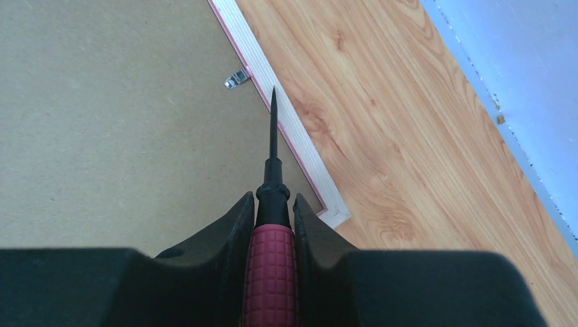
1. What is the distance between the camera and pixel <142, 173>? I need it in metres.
0.186 m
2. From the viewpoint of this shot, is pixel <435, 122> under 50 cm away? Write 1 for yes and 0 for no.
1
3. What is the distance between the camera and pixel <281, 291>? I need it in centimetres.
9.9 cm
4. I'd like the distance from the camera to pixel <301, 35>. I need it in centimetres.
22.7 cm
